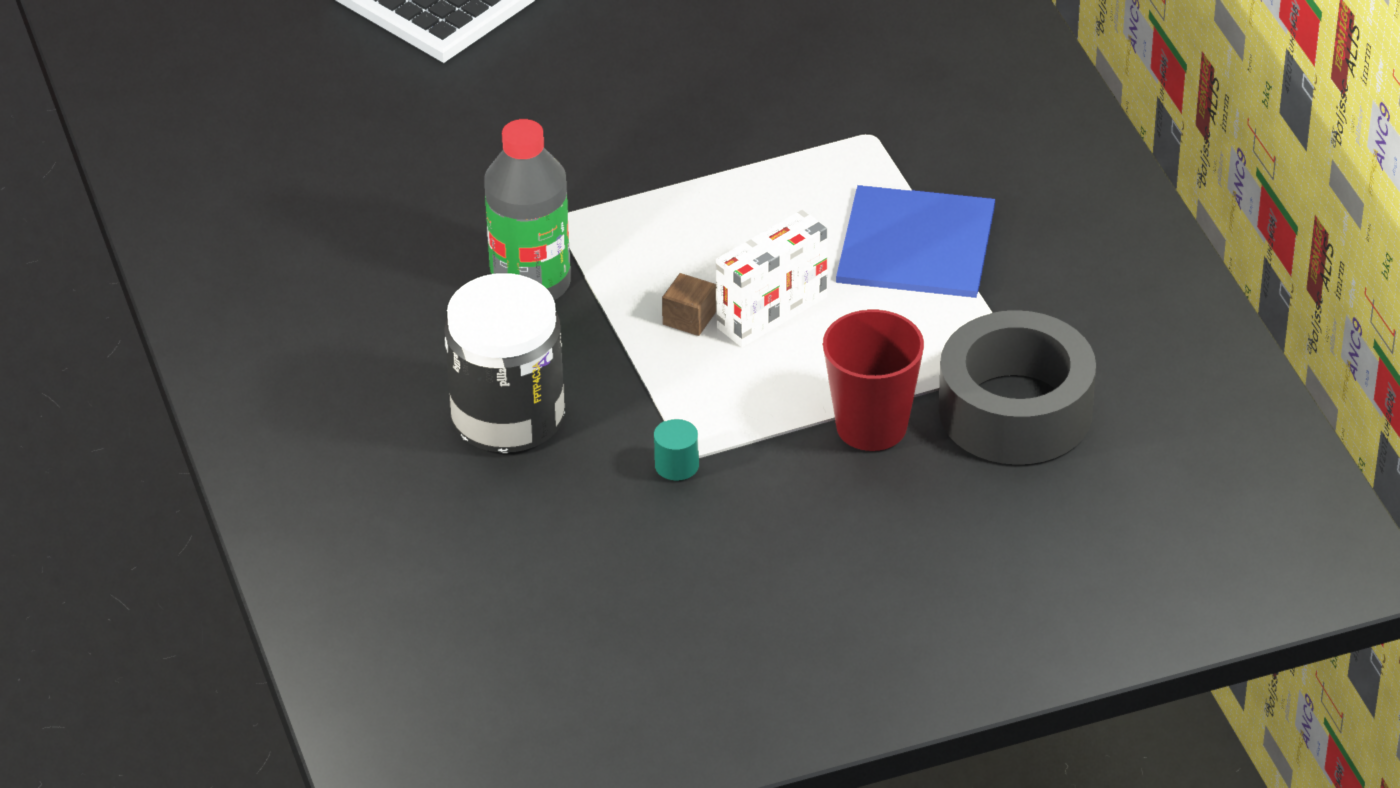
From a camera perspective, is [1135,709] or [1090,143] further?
[1090,143]

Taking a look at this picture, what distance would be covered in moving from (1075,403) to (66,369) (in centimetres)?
163.8

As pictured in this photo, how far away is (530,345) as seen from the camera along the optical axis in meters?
2.991

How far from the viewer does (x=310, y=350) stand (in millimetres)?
3141

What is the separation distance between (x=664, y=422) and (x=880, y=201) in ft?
1.034

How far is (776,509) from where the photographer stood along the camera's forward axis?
3.013 m

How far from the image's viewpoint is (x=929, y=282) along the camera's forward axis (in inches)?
124.87

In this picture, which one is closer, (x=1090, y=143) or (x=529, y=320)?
(x=529, y=320)

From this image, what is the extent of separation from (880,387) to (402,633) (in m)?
0.382

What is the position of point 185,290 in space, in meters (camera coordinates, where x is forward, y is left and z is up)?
(3.191, 0.390, 0.079)

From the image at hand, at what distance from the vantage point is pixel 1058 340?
306.3 cm

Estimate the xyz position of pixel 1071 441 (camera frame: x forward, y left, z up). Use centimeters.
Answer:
(304.4, -26.9, -3.4)

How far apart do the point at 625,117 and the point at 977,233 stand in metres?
0.312

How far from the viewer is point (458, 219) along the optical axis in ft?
10.650

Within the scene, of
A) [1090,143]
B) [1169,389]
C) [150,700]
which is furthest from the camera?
[150,700]

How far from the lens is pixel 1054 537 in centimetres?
298.9

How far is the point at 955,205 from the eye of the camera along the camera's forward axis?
3235mm
